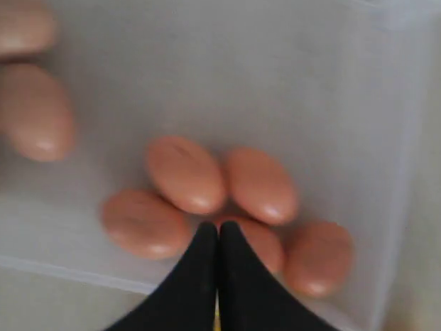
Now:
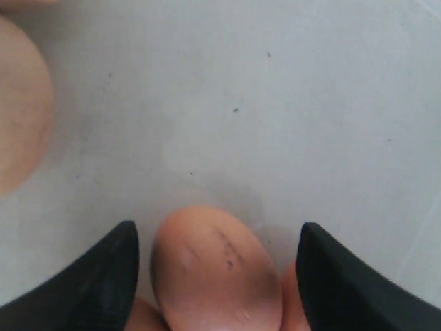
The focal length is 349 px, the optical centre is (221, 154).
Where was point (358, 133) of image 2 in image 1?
[267, 84]
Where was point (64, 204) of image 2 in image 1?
[104, 165]
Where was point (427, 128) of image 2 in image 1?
[314, 68]
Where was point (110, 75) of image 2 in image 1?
[109, 88]
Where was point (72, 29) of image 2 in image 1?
[82, 68]
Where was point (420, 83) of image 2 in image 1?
[302, 41]
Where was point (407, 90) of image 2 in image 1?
[294, 48]
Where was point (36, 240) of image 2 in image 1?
[95, 187]
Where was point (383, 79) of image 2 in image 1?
[276, 45]
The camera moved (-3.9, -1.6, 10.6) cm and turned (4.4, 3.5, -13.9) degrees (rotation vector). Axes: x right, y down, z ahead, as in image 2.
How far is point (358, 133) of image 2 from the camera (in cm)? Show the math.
In image 1: (267, 84)
Lens distortion: small
With the camera's turn undone = (267, 84) rotated by (-4.4, -3.5, 13.9) degrees = (257, 122)
Parallax in x = 257 - 358 = -101 px
Pixels from centre = 257 - 221 = 36 px
Depth = (focal length · move right - pixels from centre · move ahead) / parallax = (349 · (-3.9) - 36 · 10.6) / (-101) = (-1361.1 - 381.6) / (-101) = -1742.7 / (-101) = 17.3 cm
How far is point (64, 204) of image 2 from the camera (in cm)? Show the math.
In image 1: (104, 165)
Lens distortion: small
With the camera's turn undone = (104, 165) rotated by (-4.4, -3.5, 13.9) degrees = (77, 160)
Parallax in y = 160 - 204 = -44 px
Pixels from centre = 160 - 154 = 6 px
Depth = (focal length · move down - pixels from centre · move ahead) / parallax = (349 · (-1.6) - 6 · 10.6) / (-44) = (-558.4 - 63.6) / (-44) = -622 / (-44) = 14.1 cm
